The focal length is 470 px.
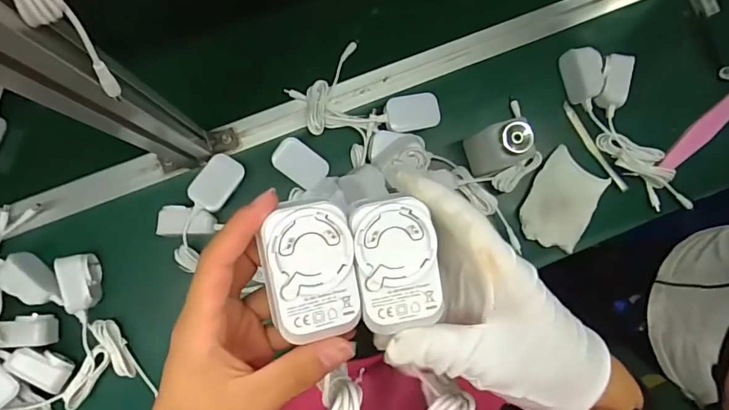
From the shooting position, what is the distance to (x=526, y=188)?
63.3 centimetres

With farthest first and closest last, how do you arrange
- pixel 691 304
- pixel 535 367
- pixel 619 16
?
pixel 619 16 → pixel 691 304 → pixel 535 367

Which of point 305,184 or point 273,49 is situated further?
point 273,49

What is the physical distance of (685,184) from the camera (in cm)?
64.1

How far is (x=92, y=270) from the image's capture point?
58.0 cm

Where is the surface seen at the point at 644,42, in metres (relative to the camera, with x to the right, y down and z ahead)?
(0.401, -0.234, 0.670)

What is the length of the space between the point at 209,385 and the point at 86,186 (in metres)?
0.520

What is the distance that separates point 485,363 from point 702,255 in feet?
1.746

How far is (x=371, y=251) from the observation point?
223 millimetres

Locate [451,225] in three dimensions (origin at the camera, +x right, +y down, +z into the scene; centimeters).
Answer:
(4.3, 1.0, 23.0)

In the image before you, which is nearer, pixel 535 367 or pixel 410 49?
pixel 535 367

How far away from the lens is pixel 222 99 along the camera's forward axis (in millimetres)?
697

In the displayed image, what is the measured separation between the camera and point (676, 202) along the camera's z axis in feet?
2.124

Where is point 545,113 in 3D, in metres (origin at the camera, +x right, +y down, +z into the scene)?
(0.252, -0.127, 0.649)

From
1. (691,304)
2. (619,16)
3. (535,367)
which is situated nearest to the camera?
(535,367)

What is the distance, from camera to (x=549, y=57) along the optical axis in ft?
2.160

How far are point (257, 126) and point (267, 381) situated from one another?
45.9 cm

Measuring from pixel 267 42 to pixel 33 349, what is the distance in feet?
1.651

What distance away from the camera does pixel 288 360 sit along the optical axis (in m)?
0.225

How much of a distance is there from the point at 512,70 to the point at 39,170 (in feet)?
2.310

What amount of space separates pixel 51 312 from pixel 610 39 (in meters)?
0.830

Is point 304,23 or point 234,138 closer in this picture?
point 234,138

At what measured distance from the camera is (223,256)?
0.215m
